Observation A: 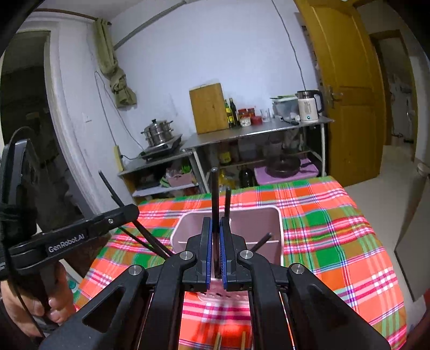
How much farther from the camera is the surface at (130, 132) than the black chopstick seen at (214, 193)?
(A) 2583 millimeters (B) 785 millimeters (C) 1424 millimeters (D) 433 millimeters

(C) 1424 millimeters

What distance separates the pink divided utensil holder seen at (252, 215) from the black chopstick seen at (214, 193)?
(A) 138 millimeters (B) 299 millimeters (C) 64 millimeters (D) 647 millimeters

(A) 138 millimeters

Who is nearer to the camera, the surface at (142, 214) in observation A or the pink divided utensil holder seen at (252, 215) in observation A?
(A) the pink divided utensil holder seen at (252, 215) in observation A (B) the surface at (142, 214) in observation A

(A) the pink divided utensil holder seen at (252, 215) in observation A

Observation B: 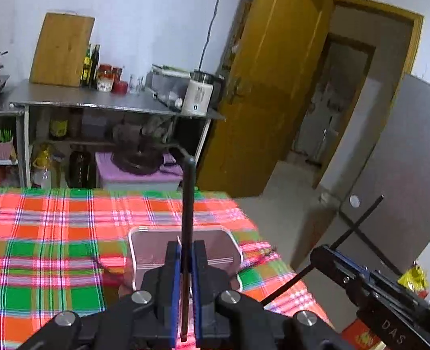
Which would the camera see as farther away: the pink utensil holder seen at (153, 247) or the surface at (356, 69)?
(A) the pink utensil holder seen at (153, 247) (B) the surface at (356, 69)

(B) the surface at (356, 69)

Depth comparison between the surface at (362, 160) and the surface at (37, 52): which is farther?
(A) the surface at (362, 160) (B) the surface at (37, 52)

(A) the surface at (362, 160)

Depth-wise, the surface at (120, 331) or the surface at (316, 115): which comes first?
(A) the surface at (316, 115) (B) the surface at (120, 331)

(B) the surface at (120, 331)

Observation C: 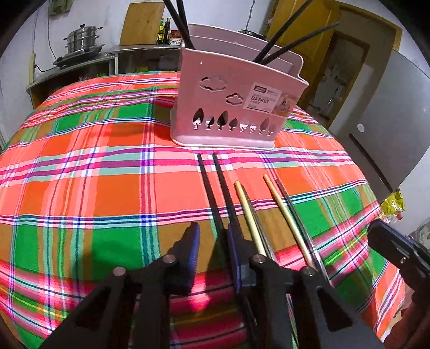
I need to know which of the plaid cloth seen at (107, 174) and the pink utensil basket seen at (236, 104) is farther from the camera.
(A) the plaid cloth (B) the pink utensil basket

(B) the pink utensil basket

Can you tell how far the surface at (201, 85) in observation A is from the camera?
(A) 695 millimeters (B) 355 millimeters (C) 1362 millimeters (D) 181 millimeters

(C) 1362 millimeters

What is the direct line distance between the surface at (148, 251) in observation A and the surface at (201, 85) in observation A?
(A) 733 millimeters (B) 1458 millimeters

(B) 1458 millimeters

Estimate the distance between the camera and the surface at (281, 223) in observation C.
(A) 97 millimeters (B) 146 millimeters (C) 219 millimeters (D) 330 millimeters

(B) 146 millimeters

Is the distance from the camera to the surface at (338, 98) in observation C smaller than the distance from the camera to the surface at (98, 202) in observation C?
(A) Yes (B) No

(B) No

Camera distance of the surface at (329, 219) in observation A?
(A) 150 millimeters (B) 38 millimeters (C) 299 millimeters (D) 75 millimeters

(C) 299 millimeters

